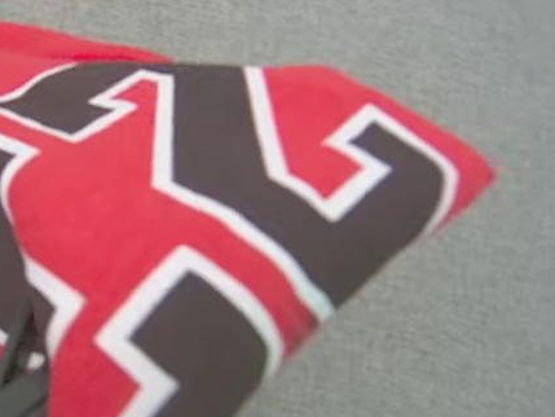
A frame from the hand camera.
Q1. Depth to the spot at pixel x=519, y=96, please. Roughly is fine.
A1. 0.32 meters

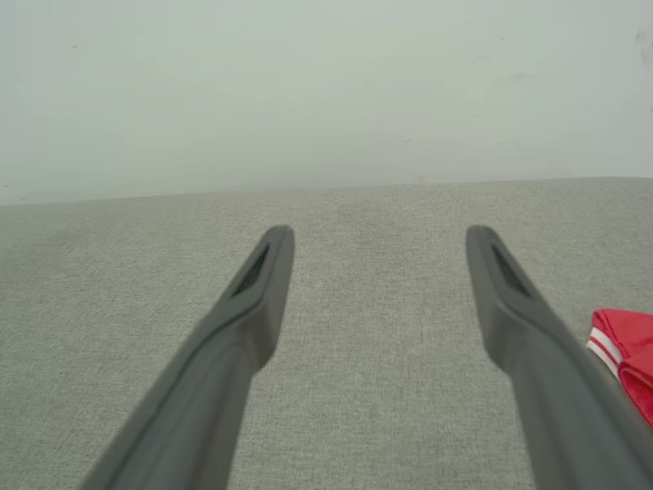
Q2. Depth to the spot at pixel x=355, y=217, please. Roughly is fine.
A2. 0.44 meters

